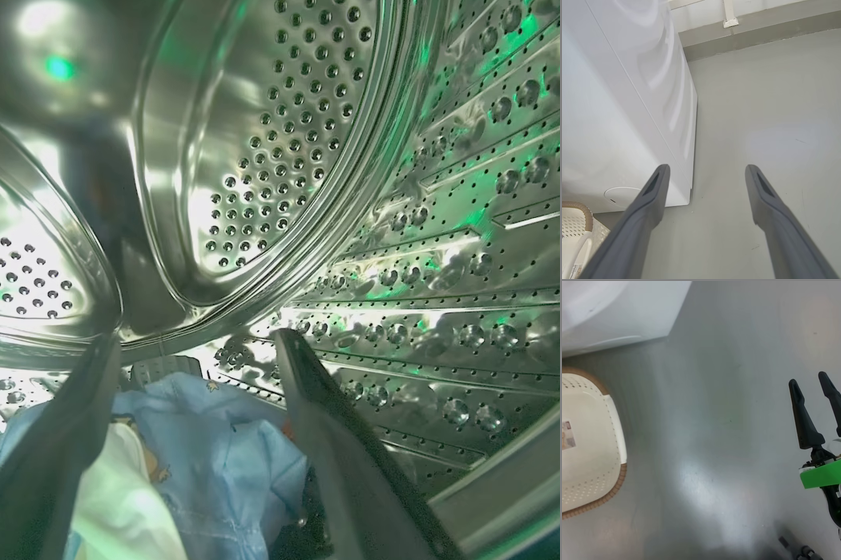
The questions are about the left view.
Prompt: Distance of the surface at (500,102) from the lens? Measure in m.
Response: 0.254 metres

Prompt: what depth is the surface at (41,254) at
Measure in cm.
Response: 31.0 centimetres

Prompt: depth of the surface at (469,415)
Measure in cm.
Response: 23.0 centimetres

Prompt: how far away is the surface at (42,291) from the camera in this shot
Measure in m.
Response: 0.332 metres

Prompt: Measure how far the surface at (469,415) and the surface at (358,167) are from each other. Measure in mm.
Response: 211 millimetres

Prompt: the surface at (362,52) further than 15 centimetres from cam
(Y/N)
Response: Y

